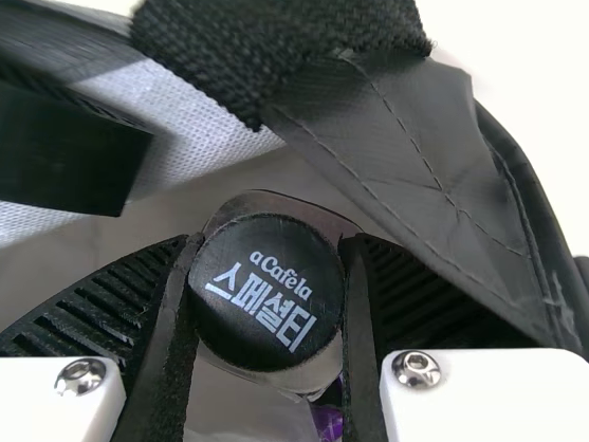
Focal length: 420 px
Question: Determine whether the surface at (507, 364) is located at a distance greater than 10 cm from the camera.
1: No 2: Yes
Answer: 1: No

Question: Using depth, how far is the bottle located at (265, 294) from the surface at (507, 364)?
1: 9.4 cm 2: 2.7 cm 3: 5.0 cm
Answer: 3: 5.0 cm

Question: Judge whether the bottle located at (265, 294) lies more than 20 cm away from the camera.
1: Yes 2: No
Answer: 2: No

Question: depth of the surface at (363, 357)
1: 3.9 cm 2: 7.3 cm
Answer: 2: 7.3 cm

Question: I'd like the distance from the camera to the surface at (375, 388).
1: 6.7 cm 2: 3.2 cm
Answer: 1: 6.7 cm

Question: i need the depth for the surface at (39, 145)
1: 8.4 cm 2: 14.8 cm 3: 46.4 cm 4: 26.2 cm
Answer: 1: 8.4 cm

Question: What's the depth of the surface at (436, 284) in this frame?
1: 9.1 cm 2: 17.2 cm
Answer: 1: 9.1 cm

